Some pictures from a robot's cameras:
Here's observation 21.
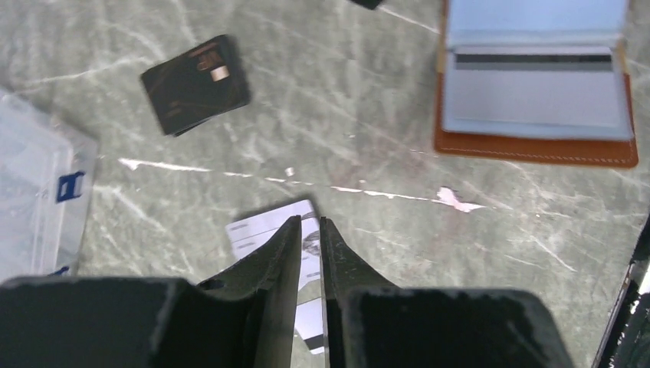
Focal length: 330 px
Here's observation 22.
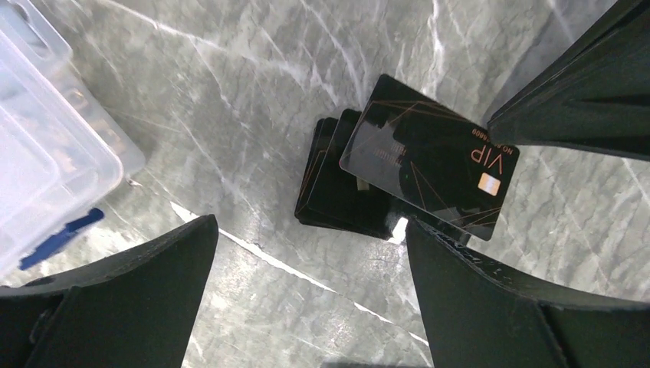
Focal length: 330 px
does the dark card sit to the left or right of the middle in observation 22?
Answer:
right
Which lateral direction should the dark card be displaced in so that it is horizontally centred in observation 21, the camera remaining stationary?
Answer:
right
